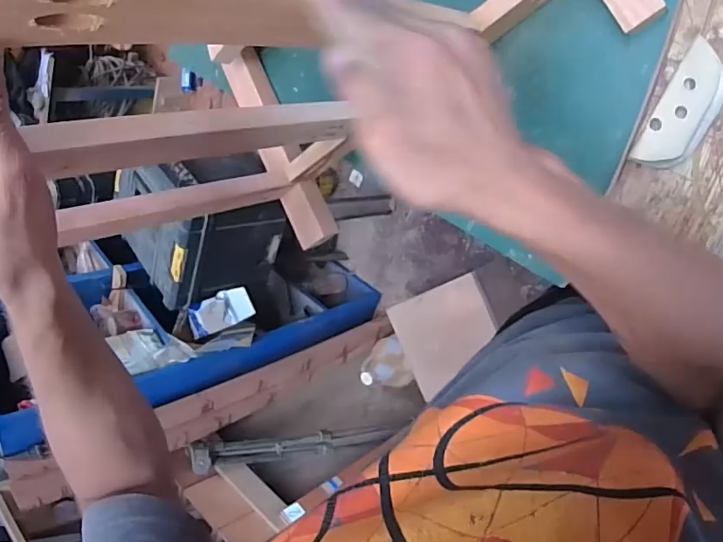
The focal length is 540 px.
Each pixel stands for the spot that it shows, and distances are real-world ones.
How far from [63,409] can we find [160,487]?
10.5 cm

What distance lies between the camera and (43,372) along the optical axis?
0.269m

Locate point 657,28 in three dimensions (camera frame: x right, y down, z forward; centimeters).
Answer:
(23.2, -17.7, 33.8)

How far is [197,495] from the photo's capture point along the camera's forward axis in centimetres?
119.7

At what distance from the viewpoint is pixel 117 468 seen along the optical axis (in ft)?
1.072

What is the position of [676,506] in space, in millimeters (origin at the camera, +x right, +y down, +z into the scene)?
(132, 106, 186)

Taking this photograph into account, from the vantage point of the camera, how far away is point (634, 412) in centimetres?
31.6

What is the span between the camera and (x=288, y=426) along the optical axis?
4.715 ft

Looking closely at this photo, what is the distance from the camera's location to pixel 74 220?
0.426m

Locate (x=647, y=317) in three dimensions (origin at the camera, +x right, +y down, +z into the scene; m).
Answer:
(0.157, 0.031, 0.268)

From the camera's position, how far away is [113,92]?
2.142 meters

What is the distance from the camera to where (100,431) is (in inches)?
12.04

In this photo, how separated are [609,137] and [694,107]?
8.2 cm

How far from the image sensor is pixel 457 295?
1319mm

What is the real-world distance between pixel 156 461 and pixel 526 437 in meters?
0.256
